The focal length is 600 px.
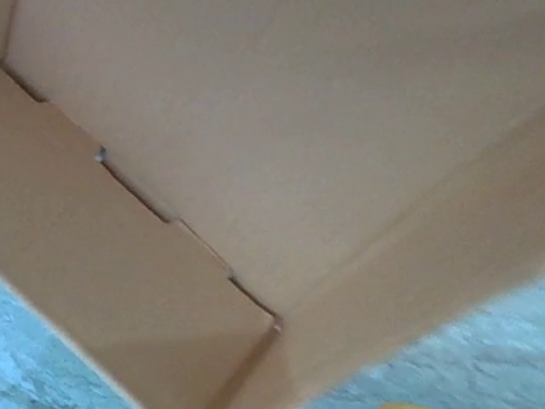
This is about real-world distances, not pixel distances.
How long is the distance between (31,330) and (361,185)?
17.2cm

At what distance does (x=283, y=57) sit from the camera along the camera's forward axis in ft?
0.372

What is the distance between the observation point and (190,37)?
0.120 meters

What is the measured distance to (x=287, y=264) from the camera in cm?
14.3

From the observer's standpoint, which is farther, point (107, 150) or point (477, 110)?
point (107, 150)

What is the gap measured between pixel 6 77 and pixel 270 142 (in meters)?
0.074

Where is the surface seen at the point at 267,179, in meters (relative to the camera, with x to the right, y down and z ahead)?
(-0.001, -0.006, 0.131)

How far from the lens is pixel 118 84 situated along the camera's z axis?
0.450ft

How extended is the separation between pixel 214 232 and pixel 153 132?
0.029 m

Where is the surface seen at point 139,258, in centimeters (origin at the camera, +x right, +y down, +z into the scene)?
(-3.2, 1.3, 14.1)

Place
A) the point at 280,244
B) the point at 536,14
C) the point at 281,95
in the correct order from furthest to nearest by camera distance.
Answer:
the point at 280,244, the point at 281,95, the point at 536,14

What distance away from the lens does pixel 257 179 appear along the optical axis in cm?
13.3

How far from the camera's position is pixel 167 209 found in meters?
0.153

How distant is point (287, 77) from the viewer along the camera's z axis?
115 mm

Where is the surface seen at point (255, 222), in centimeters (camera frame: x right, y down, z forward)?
(-0.4, 0.4, 14.0)

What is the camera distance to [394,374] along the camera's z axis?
0.480 feet

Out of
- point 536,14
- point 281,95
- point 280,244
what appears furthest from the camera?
point 280,244

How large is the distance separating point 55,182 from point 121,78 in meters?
0.030

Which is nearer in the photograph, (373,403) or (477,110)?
(477,110)

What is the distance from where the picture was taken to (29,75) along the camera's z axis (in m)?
0.150

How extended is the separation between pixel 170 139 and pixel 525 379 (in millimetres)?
93

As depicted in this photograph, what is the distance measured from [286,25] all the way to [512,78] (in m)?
0.039
